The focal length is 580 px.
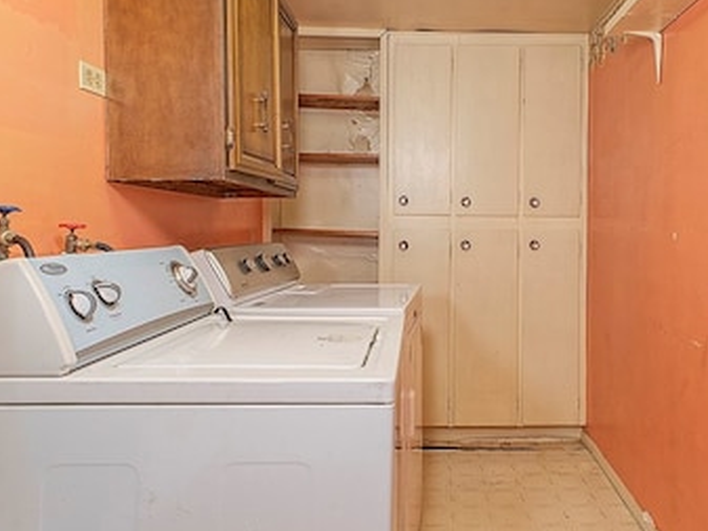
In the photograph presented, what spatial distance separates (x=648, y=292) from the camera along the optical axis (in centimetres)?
212

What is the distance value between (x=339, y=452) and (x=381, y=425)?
8cm

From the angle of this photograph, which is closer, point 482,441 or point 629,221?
point 629,221

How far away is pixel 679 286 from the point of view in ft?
6.00

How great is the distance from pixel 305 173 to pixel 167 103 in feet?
6.09

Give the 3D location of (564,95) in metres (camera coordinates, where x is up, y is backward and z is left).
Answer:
(0.92, -2.95, -1.14)

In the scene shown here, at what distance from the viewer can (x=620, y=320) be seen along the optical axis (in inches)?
96.9

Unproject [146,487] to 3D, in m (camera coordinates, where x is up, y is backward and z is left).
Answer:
(-0.35, -1.02, 0.32)

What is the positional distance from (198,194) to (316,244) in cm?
127

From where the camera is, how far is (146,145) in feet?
5.51

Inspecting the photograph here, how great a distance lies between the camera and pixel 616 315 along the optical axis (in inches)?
99.3

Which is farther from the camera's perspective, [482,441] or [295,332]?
[482,441]

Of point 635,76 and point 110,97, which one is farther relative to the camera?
point 635,76

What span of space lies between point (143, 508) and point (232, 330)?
52 cm

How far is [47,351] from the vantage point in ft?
3.43

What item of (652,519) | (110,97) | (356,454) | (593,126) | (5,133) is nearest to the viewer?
(356,454)

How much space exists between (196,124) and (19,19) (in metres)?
0.45

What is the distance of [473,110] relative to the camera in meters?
3.02

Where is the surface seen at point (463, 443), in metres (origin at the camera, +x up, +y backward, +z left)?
(-0.96, -3.18, -0.61)

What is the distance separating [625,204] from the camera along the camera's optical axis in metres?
2.36

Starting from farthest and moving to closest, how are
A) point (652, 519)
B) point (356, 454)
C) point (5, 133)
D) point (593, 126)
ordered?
point (593, 126), point (652, 519), point (5, 133), point (356, 454)

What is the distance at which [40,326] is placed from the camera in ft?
3.44

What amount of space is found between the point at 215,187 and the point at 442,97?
56.8 inches
